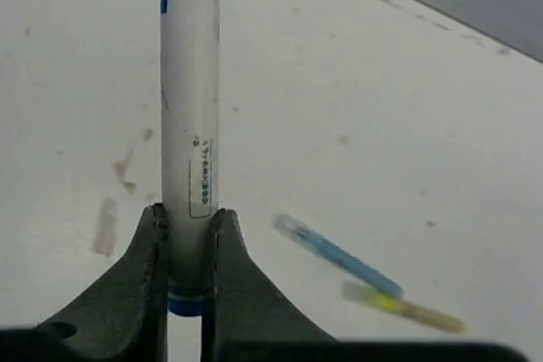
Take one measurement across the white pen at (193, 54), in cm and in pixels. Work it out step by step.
Real span ≈ 1.4 cm
Endpoints: (160, 54), (218, 54)
Span in pixels = 218 - 160 = 58 px
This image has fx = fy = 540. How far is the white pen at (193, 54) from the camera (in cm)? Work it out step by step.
Distance = focal length * real span / span in pixels = 540 * 1.4 / 58 = 13.0 cm
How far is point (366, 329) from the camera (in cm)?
40.6
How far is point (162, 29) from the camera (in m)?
0.126
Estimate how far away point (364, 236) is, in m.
0.424
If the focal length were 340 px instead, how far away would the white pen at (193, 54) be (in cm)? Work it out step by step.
Distance = focal length * real span / span in pixels = 340 * 1.4 / 58 = 8.2 cm
